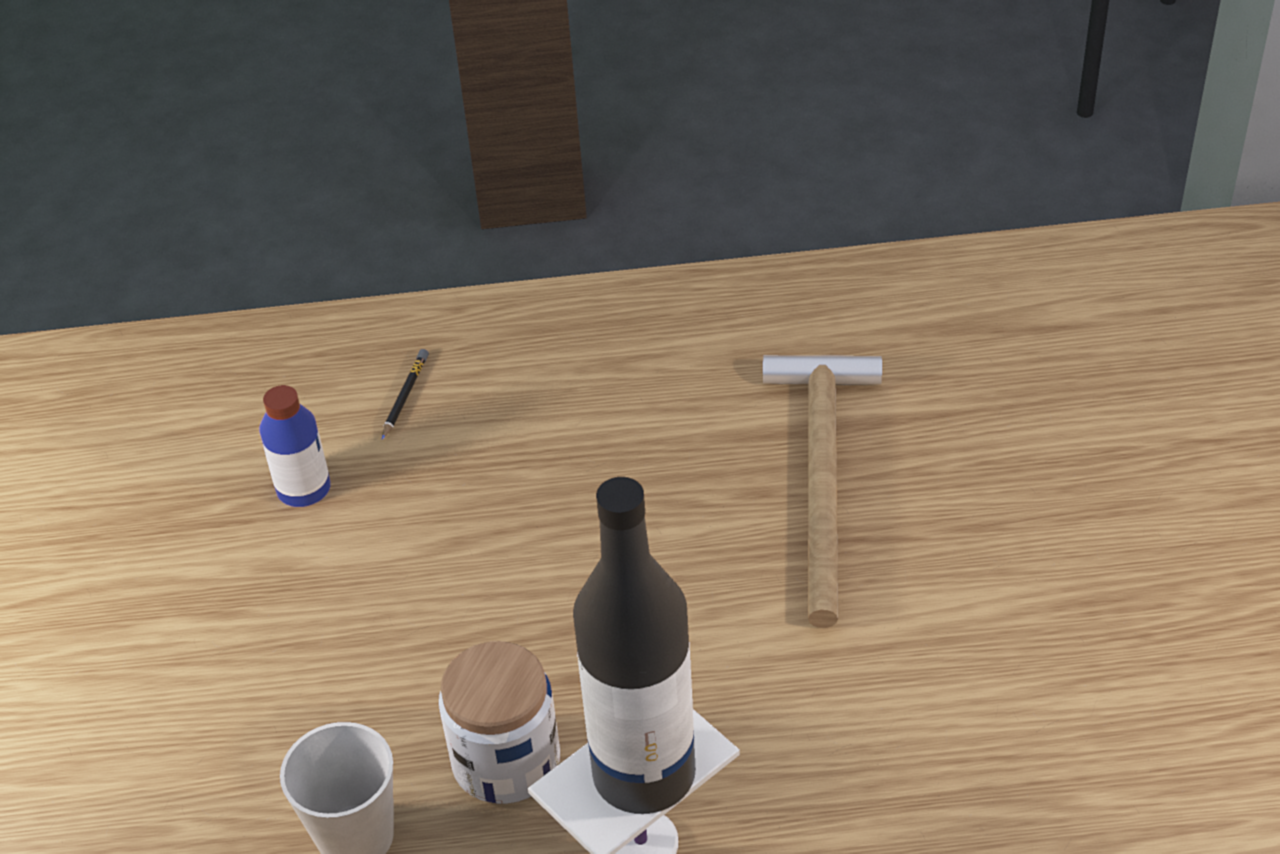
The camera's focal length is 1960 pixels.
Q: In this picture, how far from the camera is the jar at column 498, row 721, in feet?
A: Looks like 4.8 ft.
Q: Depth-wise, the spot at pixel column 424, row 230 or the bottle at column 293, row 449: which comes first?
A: The nearer one is the bottle at column 293, row 449.
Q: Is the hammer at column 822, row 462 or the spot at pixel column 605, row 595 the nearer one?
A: The spot at pixel column 605, row 595 sits closer.
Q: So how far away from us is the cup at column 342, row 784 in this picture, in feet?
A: It's 5.0 ft away.
